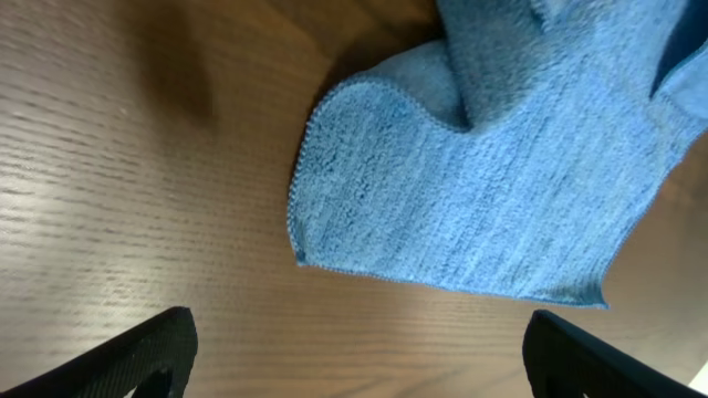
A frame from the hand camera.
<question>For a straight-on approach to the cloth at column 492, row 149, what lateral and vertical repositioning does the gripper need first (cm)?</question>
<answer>7.6 to the right and 0.9 up</answer>
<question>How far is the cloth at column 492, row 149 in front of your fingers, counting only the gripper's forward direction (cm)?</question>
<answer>12.1</answer>
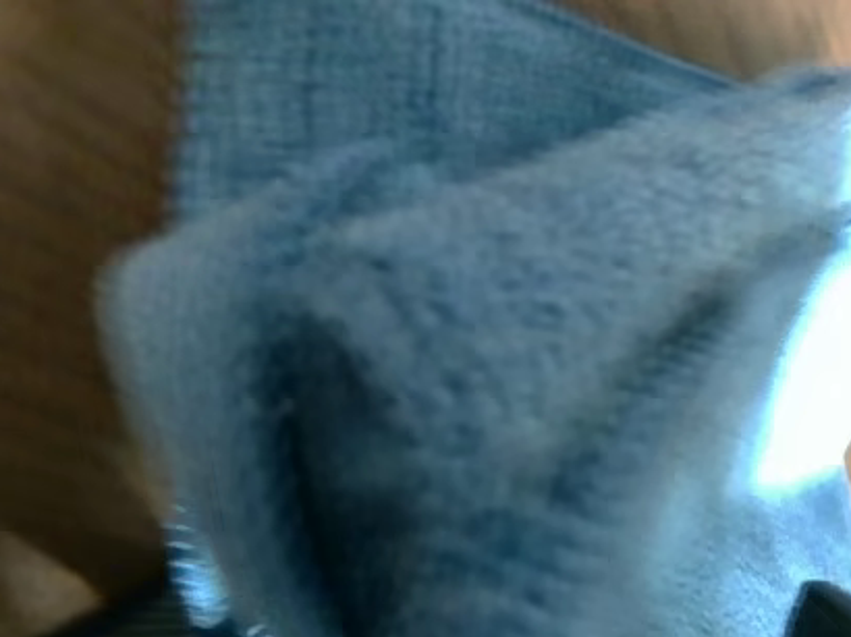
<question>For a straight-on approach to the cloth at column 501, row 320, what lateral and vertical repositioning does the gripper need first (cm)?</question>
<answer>0.4 to the right and 3.8 up</answer>
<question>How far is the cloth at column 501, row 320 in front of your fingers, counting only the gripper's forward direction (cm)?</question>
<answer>1.7</answer>
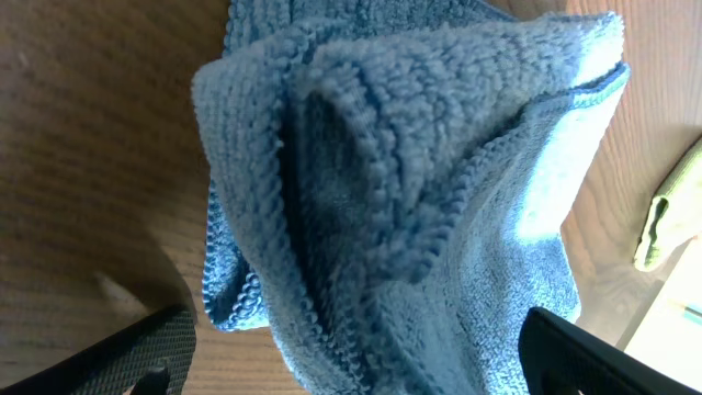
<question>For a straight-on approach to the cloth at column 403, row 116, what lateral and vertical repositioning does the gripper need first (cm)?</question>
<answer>0.8 to the right and 6.1 up</answer>
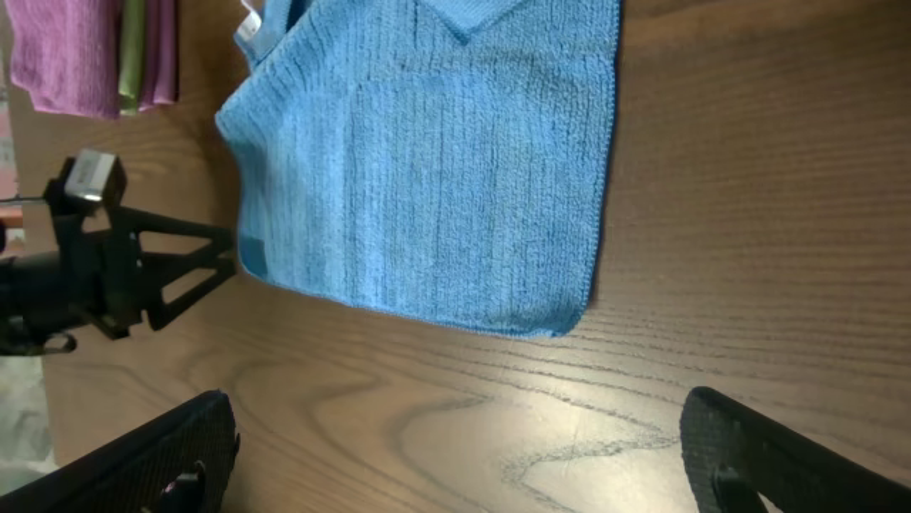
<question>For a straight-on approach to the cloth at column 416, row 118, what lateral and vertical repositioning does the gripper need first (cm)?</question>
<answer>2.3 to the left and 2.8 up</answer>
